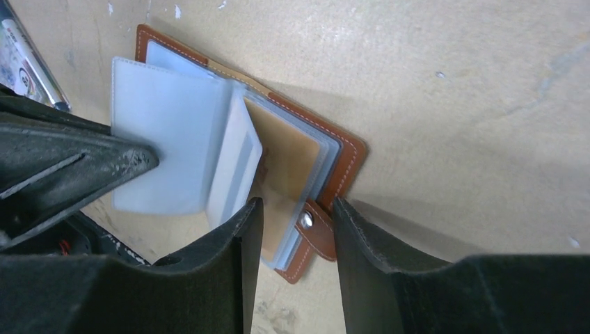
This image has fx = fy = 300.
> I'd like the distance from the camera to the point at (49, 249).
around 36.3 cm
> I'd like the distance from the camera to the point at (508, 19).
around 10.1 cm
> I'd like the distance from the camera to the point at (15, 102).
around 15.6 cm
